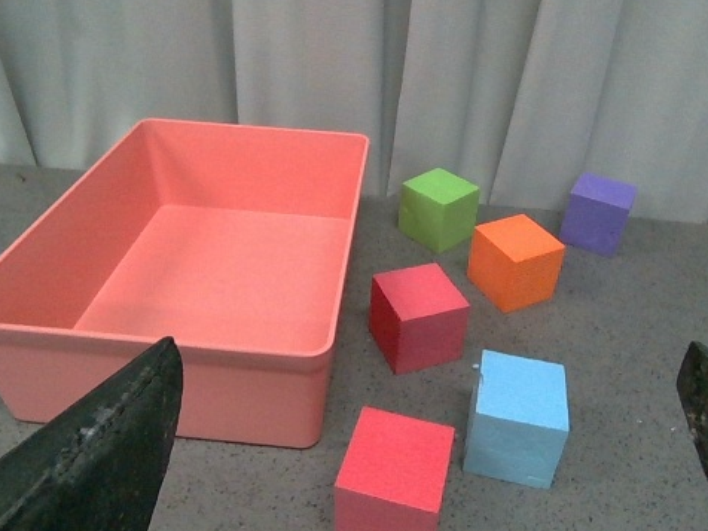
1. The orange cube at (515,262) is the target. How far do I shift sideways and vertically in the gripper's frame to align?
119 millimetres to the right; 204 millimetres down
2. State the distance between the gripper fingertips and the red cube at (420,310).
361 millimetres
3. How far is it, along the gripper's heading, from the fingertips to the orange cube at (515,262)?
373 millimetres
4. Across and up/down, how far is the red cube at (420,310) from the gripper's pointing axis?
29 millimetres to the right; 202 millimetres down
